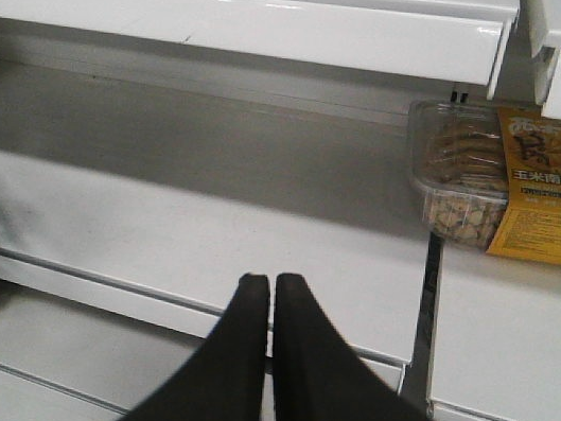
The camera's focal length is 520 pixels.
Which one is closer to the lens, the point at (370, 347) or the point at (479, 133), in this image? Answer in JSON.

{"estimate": "point at (370, 347)"}

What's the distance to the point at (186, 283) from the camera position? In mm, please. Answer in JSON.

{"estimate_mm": 503}

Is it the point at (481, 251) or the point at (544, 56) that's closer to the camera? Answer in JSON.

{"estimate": "point at (544, 56)"}

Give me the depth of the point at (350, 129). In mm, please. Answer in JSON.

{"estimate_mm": 677}

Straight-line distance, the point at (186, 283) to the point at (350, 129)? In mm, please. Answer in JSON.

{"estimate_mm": 305}

